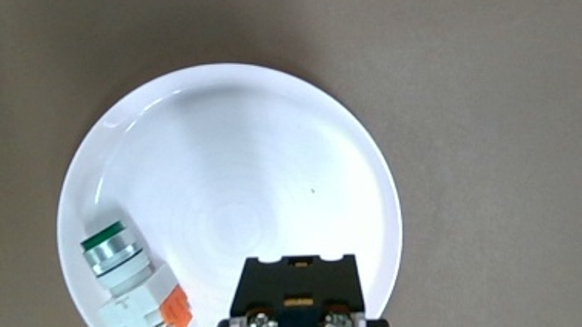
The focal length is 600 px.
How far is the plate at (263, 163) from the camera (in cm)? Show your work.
True size: about 18.1 cm
Edge pixels: (60, 261), (384, 160)
Apparent size = sqrt((384 - 60)^2 + (261 - 160)^2) = 339 px
Distance = focal length * true size / apparent size = 600 * 18.1 / 339 = 32.0 cm
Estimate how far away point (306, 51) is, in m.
0.328
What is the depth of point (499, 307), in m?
0.346
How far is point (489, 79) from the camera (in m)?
0.333
